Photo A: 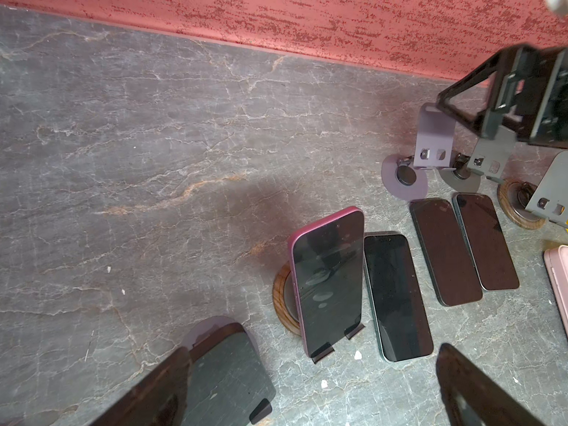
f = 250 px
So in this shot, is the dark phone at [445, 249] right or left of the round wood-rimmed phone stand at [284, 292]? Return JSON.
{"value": "right"}
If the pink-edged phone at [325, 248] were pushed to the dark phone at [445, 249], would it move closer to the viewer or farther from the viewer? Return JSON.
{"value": "farther"}
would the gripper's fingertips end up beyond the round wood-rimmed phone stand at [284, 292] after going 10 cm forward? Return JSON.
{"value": false}
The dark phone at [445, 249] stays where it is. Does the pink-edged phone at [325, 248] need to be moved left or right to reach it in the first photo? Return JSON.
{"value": "right"}
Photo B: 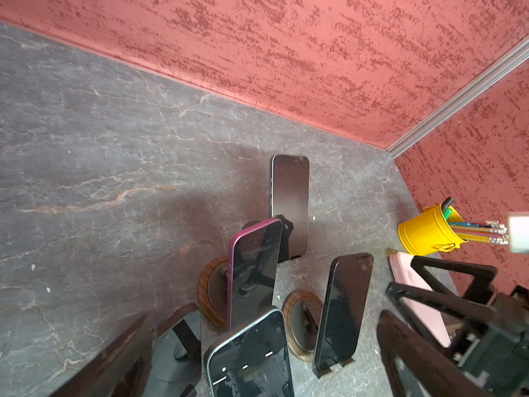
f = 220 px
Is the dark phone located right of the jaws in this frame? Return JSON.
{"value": true}
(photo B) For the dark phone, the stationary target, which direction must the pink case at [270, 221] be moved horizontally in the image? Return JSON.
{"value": "right"}
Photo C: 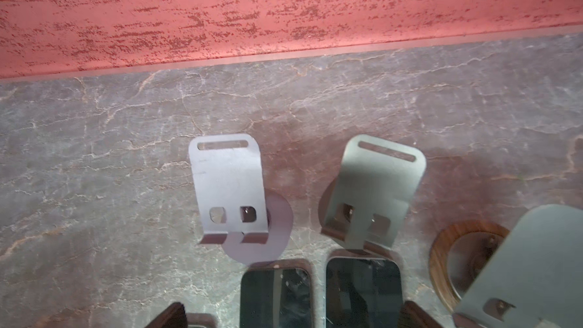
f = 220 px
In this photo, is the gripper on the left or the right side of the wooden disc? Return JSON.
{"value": "left"}
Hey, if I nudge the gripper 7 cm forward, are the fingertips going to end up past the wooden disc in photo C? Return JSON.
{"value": false}
